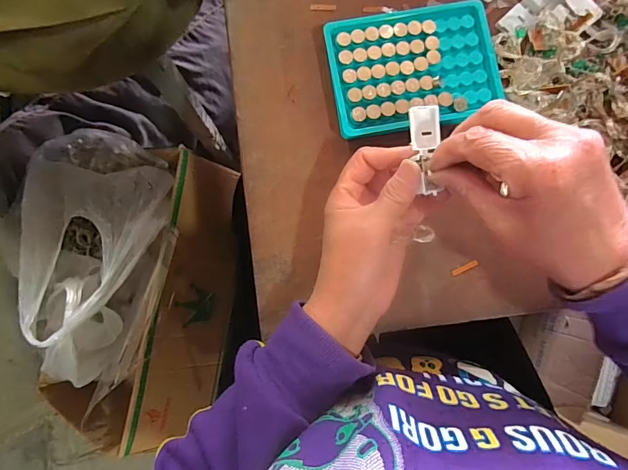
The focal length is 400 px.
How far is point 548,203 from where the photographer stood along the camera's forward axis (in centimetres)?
19.9

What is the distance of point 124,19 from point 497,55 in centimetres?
34.4

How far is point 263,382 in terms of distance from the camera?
10.48 inches

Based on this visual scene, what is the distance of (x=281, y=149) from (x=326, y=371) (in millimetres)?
178

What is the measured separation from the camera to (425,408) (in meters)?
0.261

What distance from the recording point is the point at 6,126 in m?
0.651

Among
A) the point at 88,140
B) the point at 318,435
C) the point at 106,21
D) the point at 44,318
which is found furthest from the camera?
the point at 88,140

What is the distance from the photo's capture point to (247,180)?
12.91 inches

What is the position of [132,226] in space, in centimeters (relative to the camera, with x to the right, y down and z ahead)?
(-20.1, -1.0, 44.3)

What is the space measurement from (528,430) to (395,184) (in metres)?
0.170

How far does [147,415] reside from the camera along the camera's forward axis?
53.5cm

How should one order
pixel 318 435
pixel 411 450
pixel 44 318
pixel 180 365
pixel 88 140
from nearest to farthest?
pixel 411 450 < pixel 318 435 < pixel 44 318 < pixel 180 365 < pixel 88 140

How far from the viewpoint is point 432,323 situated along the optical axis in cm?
31.7

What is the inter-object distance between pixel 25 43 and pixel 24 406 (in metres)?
0.569

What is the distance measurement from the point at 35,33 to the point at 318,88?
12.09 inches

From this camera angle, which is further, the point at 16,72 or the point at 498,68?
the point at 16,72

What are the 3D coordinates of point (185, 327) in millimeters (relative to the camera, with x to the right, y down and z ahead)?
(-184, 132, 570)

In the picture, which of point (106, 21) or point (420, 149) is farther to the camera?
point (106, 21)

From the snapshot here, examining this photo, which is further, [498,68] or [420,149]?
[498,68]

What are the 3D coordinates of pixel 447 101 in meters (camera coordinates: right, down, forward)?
(0.104, -0.105, 0.313)

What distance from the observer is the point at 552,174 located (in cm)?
19.1

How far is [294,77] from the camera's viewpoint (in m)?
0.337

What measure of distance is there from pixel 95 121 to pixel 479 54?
2.243 feet
